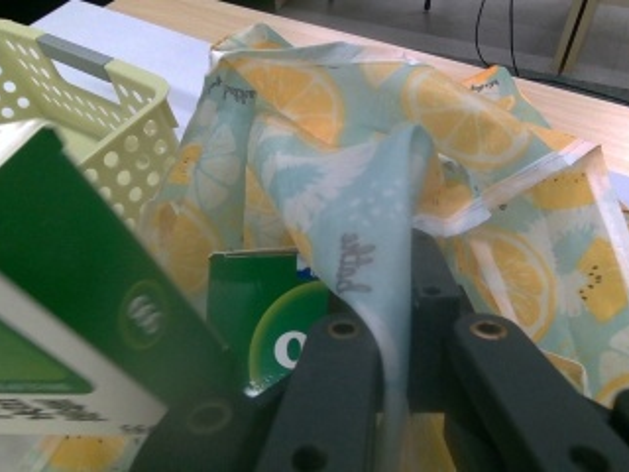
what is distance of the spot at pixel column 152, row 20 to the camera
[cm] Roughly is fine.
53 cm, roughly.
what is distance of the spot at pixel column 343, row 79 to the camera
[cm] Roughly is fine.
18 cm, roughly.
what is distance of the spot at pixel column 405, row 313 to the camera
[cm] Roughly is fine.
8 cm, roughly.
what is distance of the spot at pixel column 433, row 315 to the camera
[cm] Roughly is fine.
8 cm, roughly.
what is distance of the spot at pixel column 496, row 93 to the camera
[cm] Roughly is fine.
32 cm, roughly.
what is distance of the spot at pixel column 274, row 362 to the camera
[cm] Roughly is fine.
14 cm, roughly.
